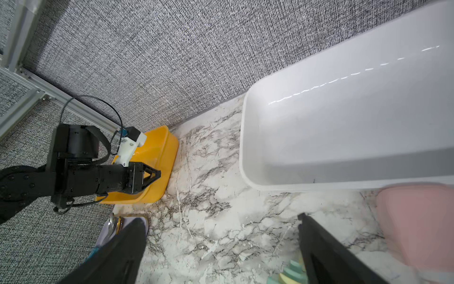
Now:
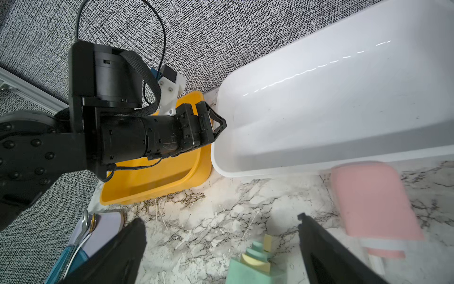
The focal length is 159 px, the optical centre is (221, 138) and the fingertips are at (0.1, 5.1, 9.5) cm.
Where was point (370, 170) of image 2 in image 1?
[430, 193]
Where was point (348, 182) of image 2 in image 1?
[399, 203]
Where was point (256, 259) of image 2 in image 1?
[295, 280]
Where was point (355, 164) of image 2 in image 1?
[410, 185]
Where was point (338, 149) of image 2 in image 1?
[379, 164]
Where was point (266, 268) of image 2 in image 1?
out of view
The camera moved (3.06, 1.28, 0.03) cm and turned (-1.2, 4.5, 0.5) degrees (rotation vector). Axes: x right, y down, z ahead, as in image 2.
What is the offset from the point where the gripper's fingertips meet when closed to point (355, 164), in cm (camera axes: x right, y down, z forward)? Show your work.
In image 1: (410, 185)
Lens distortion: small
Corrected for the turn = (410, 185) rotated by (1.2, -4.5, -0.5) degrees = (382, 176)
Shift in x = 382 − 355 = 27 px
Pixels from centre = 382 − 221 = 161 px
Depth = (focal length × move right − pixels from centre × move ahead) / shift = (159 × 3.06 − 161 × 0.03) / 27 = (486.54 − 4.83) / 27 = 481.71 / 27 = 17.8 cm
Right of the camera ≈ 15.1 cm
Down from the camera ≈ 2.8 cm
From the fingertips = (right, down, depth) − fingertips = (15.1, 2.8, 17.8) − (0.1, 5.1, 9.5) = (15.0, -2.3, 8.3) cm
Would closing now pinch that exact spot? no
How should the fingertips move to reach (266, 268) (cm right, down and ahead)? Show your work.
In image 1: out of view, so can't triangulate
Depth ≈ 18.3 cm
Right of the camera ≈ 5.2 cm
Down from the camera ≈ 14.0 cm
From the fingertips = (right, down, depth) − fingertips = (5.2, 14.0, 18.3) − (0.1, 5.1, 9.5) = (5.1, 8.9, 8.8) cm
Would closing now pinch that exact spot? no
